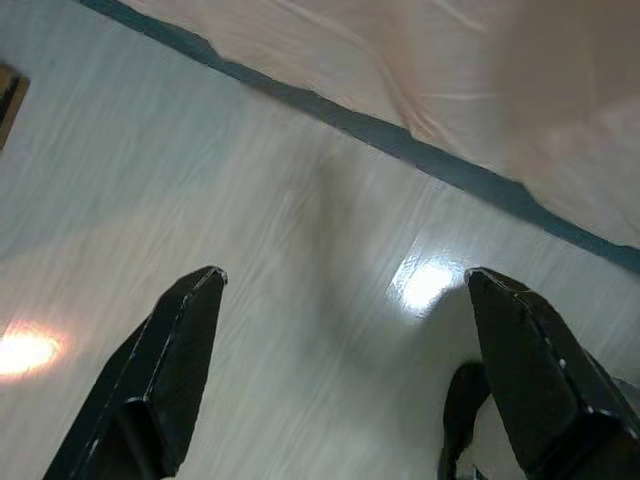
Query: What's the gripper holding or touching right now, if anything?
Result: Nothing
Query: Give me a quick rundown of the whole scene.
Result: Two dark gripper fingers reach in from the bottom corners over a pale, shiny, streaky surface with bright light reflections on it. A wrinkled pinkish sheet with a dark bluish-grey strip along its edge covers the upper right. A bit of a brown object shows at the left edge, and a dark curved item sits by the right finger.
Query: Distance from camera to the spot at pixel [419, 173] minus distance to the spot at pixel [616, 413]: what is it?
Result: ~54.0 cm
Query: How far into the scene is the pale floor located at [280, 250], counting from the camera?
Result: ~64.3 cm
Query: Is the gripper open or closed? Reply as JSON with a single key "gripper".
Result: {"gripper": "open"}
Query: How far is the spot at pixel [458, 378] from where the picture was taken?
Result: ~58.5 cm
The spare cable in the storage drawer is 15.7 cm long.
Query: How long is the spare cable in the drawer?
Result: 15.7 cm
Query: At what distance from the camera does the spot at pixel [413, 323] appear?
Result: ~60.0 cm
